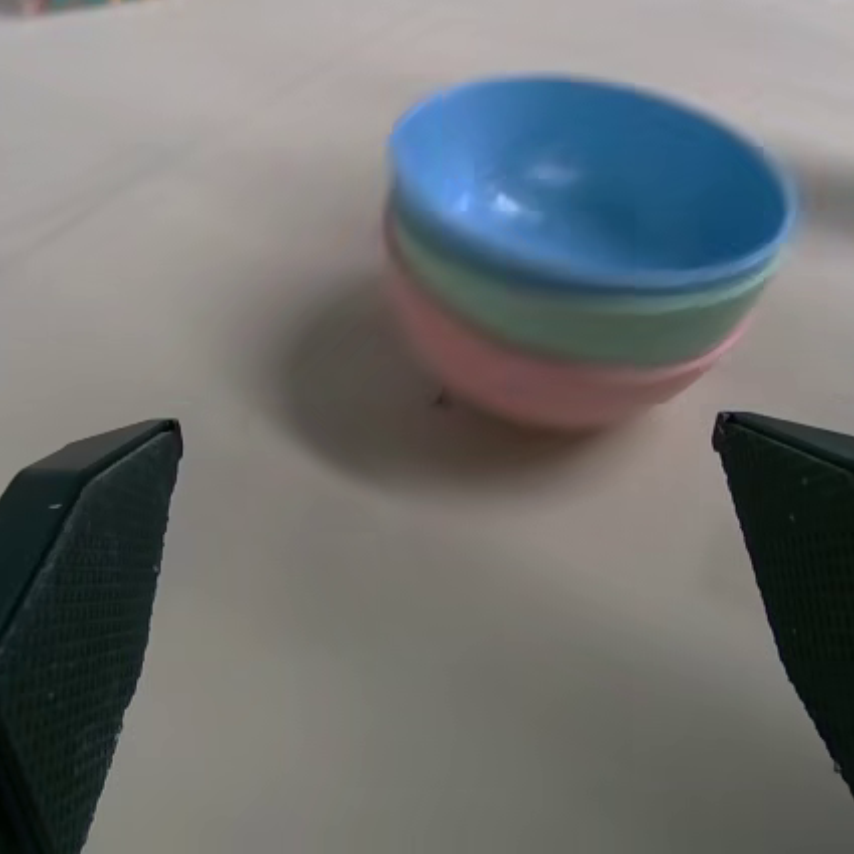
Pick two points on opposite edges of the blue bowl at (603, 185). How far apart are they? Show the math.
True size ≈ 12.6 cm
Endpoints: (392, 167), (794, 202)
Apparent size = √((794 - 392)² + (202 - 167)²) = 404 px
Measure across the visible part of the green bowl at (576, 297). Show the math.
True size ≈ 9.8 cm
Endpoints: (416, 280), (743, 316)
Apparent size = √((743 - 416)² + (316 - 280)²) = 329 px
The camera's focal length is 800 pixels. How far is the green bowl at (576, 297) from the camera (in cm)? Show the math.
Depth = focal length × true size / apparent size = 800 × 9.8 / 329 = 23.8 cm
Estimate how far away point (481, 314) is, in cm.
23.2
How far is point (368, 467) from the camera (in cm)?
27.8
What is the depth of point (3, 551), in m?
0.066
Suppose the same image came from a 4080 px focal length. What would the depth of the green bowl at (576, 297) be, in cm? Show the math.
Depth = focal length × true size / apparent size = 4080 × 9.8 / 329 = 121.5 cm
